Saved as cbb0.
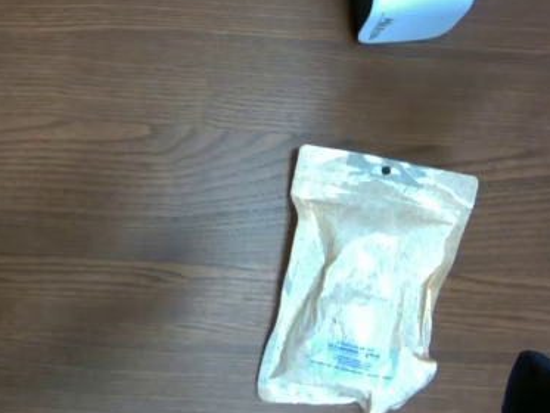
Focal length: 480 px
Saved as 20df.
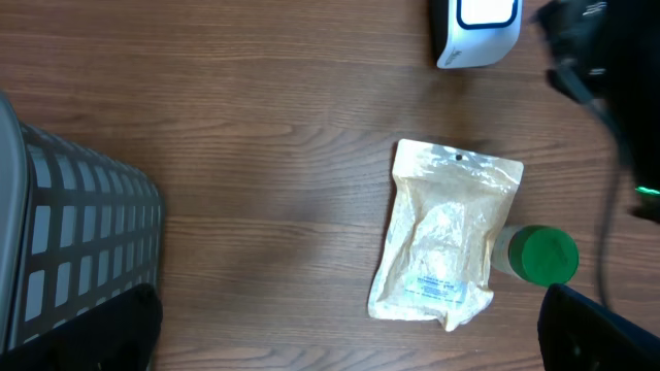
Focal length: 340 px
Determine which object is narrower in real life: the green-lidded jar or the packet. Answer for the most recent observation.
green-lidded jar
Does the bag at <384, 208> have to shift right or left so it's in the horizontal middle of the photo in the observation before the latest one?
left
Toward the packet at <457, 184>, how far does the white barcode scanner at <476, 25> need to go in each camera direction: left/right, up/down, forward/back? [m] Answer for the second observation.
0.009 to the left, 0.183 down, 0.035 forward
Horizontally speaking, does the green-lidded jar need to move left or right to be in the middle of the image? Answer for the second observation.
left
